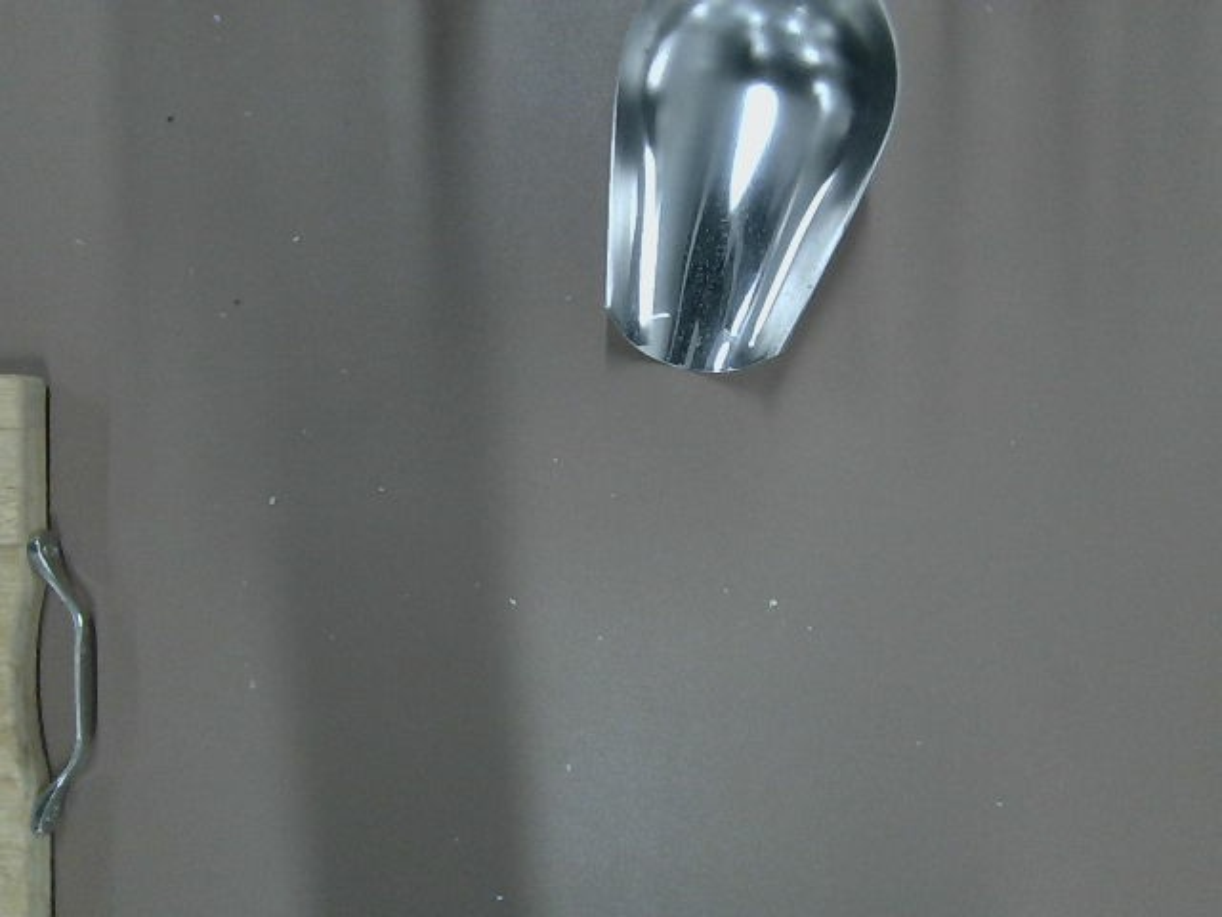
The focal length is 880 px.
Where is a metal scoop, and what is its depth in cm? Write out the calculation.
Location: (749, 174)
Edges: (610, 179), (868, 190)
Size in pixels = √((868 - 610)² + (190 - 179)²) = 258 px
Actual size ≈ 9.3 cm
Depth = focal length · actual size / size in pixels = 880 · 9.3 / 258 = 31.7 cm
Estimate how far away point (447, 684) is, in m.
0.349
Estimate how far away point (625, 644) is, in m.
0.348
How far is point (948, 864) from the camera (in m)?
0.349
